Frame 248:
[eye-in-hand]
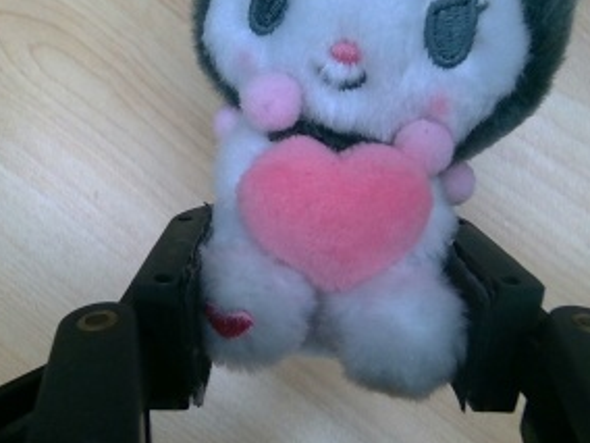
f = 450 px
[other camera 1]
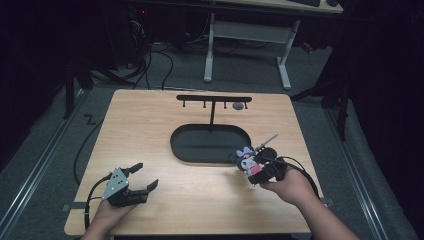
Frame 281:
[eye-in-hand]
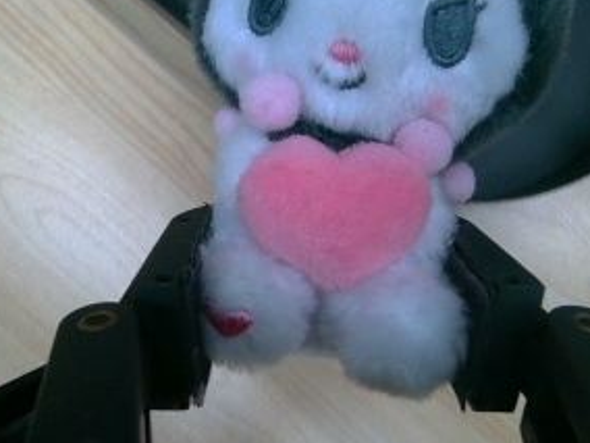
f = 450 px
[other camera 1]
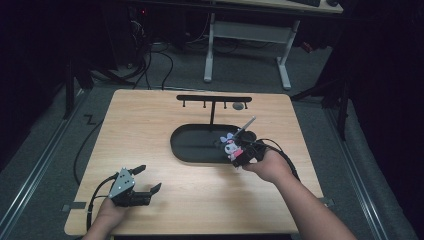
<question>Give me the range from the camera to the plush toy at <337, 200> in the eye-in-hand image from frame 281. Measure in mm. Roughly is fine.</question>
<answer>63 millimeters from the camera.</answer>
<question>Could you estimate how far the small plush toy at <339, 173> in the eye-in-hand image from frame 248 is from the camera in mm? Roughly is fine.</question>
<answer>The small plush toy at <339, 173> in the eye-in-hand image from frame 248 sits about 63 millimeters away.</answer>
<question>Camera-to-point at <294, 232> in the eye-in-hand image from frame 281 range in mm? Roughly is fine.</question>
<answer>Somewhere near 65 millimeters.</answer>
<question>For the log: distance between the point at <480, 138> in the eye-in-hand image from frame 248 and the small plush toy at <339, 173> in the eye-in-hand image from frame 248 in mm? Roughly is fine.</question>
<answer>25 millimeters or so.</answer>
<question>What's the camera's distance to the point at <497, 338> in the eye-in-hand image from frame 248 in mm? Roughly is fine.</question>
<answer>The depth is 73 millimeters.</answer>
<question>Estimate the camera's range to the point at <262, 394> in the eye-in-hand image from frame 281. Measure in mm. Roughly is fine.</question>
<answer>182 millimeters or so.</answer>
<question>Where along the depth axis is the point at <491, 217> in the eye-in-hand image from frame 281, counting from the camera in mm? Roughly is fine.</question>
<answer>Somewhere near 181 millimeters.</answer>
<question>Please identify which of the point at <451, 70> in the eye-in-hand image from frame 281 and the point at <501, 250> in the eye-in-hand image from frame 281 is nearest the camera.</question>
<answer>Closer: the point at <451, 70> in the eye-in-hand image from frame 281</answer>
